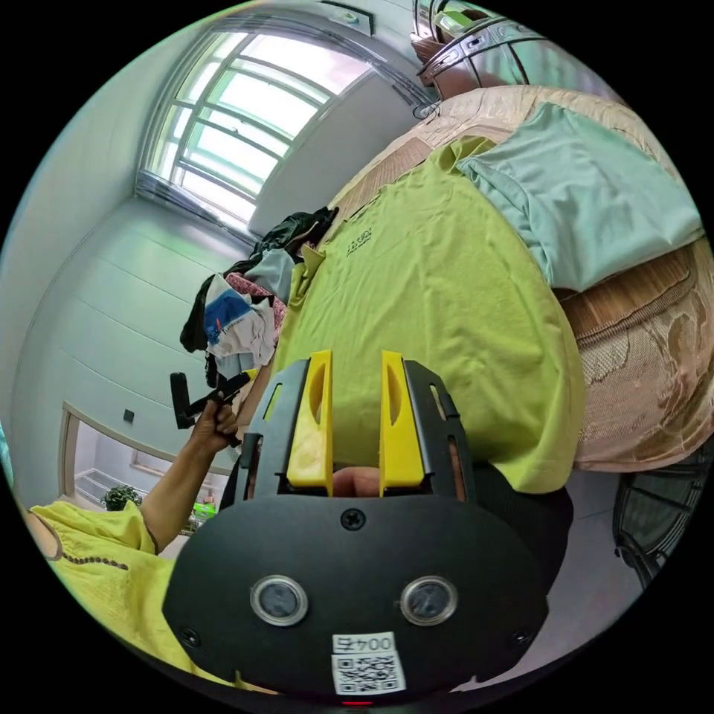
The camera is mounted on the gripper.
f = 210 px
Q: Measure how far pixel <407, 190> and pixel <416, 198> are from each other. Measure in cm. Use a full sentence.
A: The distance of pixel <407, 190> from pixel <416, 198> is about 10 cm.
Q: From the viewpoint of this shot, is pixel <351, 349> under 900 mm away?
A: Yes.
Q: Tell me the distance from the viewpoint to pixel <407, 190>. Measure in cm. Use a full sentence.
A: From the lens, pixel <407, 190> is about 45 cm away.
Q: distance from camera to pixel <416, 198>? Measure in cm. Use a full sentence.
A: The estimated depth of pixel <416, 198> from the camera is 40 cm.
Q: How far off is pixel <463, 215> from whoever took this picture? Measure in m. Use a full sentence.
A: The depth of pixel <463, 215> is 0.26 m.
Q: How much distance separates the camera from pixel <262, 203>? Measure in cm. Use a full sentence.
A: The z-distance from the camera to pixel <262, 203> is 203 cm.
